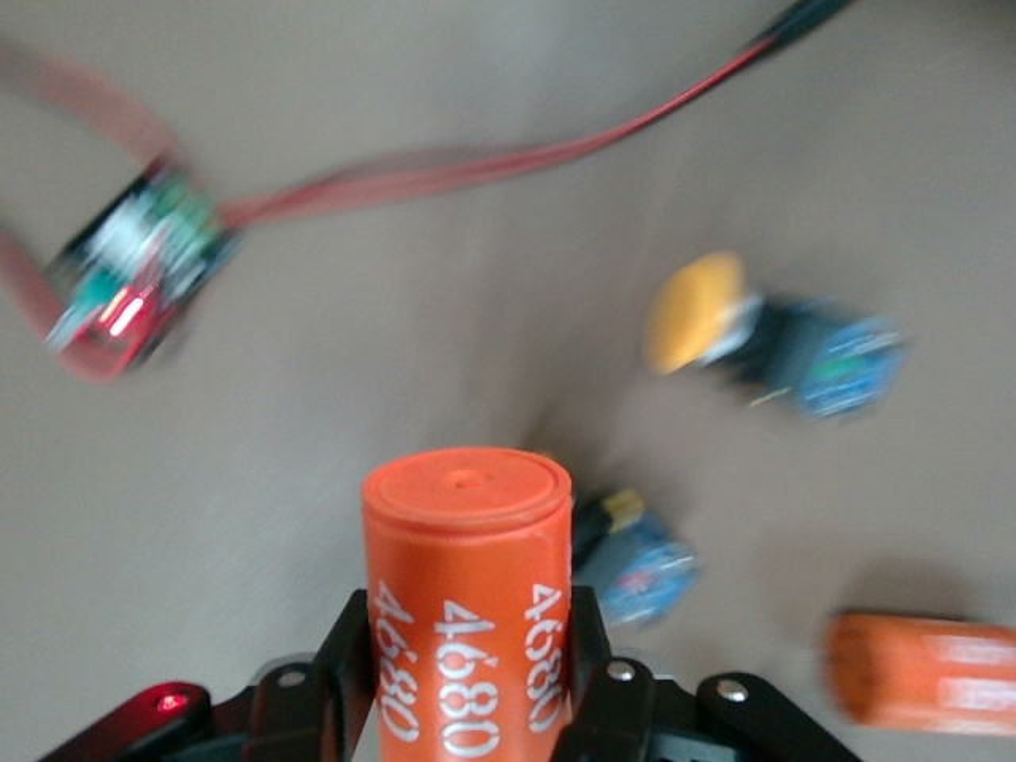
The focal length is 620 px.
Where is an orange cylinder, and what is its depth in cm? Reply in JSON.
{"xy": [467, 524], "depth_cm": 11.7}
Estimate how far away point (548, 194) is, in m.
0.217
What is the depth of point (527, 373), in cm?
23.5
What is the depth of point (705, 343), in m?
0.206
